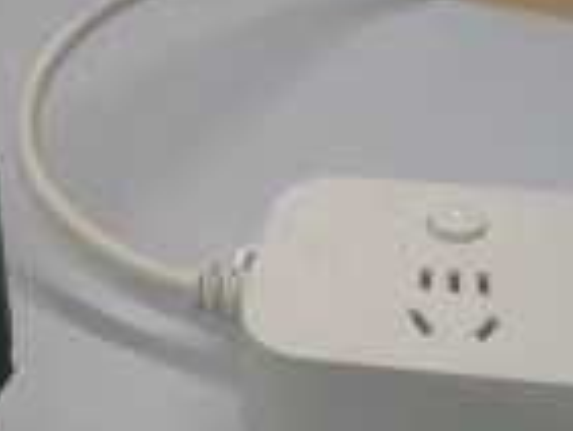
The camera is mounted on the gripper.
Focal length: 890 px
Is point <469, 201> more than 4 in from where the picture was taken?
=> Yes.
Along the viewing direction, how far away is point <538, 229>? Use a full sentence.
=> From where the picture was taken, point <538, 229> is about 21.0 cm away.
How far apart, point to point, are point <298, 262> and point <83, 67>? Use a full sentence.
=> The direct distance between point <298, 262> and point <83, 67> works out to 18.5 cm.
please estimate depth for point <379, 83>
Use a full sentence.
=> The estimated depth of point <379, 83> from the camera is 33.8 cm.
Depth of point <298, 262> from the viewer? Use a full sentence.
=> The range from the camera to point <298, 262> is 20.1 cm.
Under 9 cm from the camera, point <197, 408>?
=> No.
